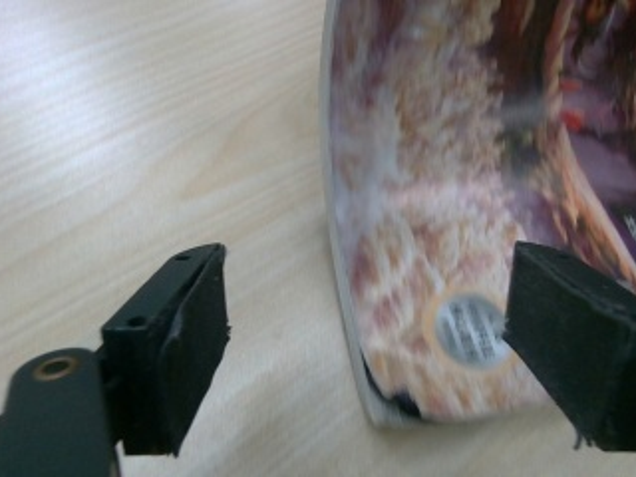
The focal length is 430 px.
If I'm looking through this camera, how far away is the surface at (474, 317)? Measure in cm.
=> 14
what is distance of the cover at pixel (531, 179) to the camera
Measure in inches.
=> 6
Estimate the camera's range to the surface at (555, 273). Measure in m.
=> 0.08
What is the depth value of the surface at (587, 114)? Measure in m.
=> 0.16
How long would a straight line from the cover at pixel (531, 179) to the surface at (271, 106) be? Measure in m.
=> 0.12
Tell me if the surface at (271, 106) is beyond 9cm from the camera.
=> yes
